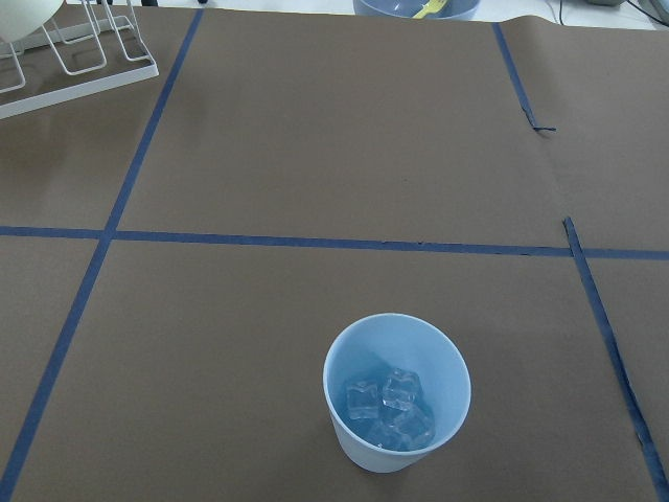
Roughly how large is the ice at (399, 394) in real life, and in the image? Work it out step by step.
Physical size ≈ 2.4 cm
Endpoints: (396, 408), (406, 371)
Size in pixels = √((406 - 396)² + (408 - 371)²) = 38 px
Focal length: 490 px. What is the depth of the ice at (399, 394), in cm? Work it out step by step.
Distance = focal length × physical size / size in pixels = 490 × 2.4 / 38 = 30.9 cm
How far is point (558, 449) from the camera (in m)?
0.316
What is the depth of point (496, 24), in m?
0.654
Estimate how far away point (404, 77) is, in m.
0.571
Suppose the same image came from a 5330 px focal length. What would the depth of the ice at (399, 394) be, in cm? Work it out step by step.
Distance = focal length × physical size / size in pixels = 5330 × 2.4 / 38 = 336.6 cm
